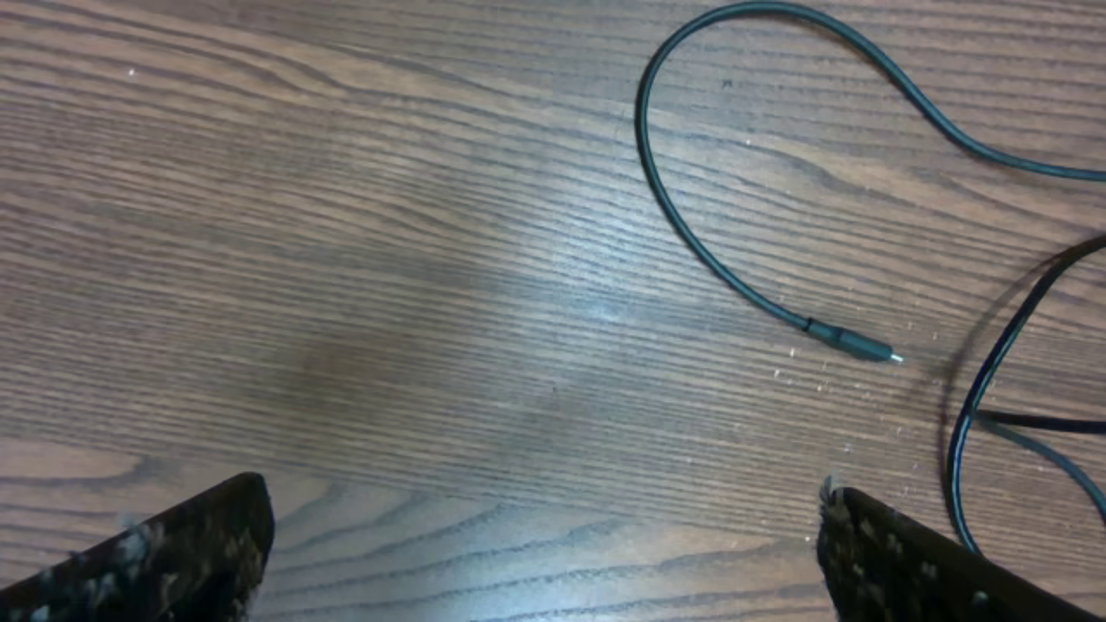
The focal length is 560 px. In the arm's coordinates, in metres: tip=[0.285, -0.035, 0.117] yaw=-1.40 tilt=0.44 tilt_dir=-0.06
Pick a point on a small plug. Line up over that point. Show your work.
Small plug: pixel (847, 339)
Going straight down, the gripper lands at: (518, 389)
Gap right in the picture ≈ 0.132 m
Gap up in the picture ≈ 0.021 m
Picture right, in the arm's axes = (cos(yaw), sin(yaw)) = (cos(-1.40), sin(-1.40)) = (0.170, -0.985)
Picture up, in the arm's axes = (-sin(yaw), cos(yaw)) = (0.985, 0.170)
Move = gap right × picture right + gap up × picture up = 0.132 × (0.170, -0.985) + 0.021 × (0.985, 0.170) = (0.043, -0.126) m
New position = tip + move = (0.285, -0.035) + (0.043, -0.126) = (0.328, -0.161) m
Length of the move = √(0.043² + (-0.126)²) = 0.133 m
Lined up before moving (within 0.02 m)? 0.133 ≥ 0.02, so no
